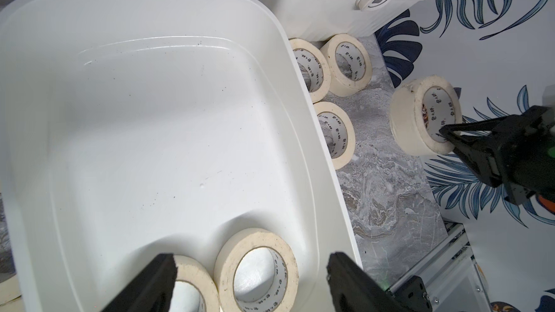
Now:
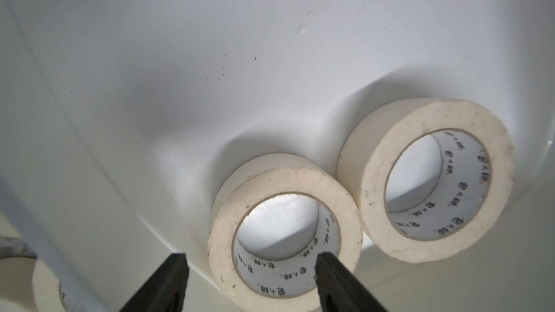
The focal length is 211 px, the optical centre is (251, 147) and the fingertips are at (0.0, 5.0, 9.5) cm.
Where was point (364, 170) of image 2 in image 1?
[222, 267]
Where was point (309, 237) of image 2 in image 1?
out of view
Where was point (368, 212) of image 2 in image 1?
[223, 296]
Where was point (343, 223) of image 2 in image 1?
[208, 304]
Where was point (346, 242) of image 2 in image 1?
out of view
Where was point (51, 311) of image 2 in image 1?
out of view
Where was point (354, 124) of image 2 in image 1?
[225, 240]
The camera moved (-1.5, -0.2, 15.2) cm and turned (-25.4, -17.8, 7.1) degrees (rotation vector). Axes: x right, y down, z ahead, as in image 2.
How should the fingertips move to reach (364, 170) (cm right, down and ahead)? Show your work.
Match in image 1: (222, 267)
Lens distortion: small
Corrected for the turn = (222, 267) rotated by (25.4, 17.8, -7.1) degrees = (296, 161)
Parallax in x = 296 − 364 = -68 px
Pixels from centre = 296 − 251 = 45 px
Depth = (focal length × move right − pixels from centre × move ahead) / parallax = (211 × (-1.5) − 45 × 15.2) / (-68) = (-316.5 − 684) / (-68) = -1000.5 / (-68) = 14.7 cm
Right of the camera = (x − centre x) × depth / focal length = (364 − 251) × 14.7 / 211 = 7.9 cm
Down from the camera = (y − centre y) × depth / focal length = (170 − 147) × 14.7 / 211 = 1.6 cm
Offset = (right, down, depth) − fingertips = (7.9, 1.6, 14.7) − (0.0, 5.0, 9.5) = (7.9, -3.4, 5.2) cm
Is that point where the fingertips would close? no
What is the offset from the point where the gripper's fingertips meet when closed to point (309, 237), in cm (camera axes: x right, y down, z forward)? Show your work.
Match in image 1: out of view, so can't triangulate
Estimated depth ≈ 19.4 cm
Right of the camera ≈ 5.3 cm
Down from the camera ≈ 7.8 cm
Offset = (right, down, depth) − fingertips = (5.3, 7.8, 19.4) − (0.0, 5.0, 9.5) = (5.3, 2.8, 9.9) cm
Is that point where the fingertips would close? no
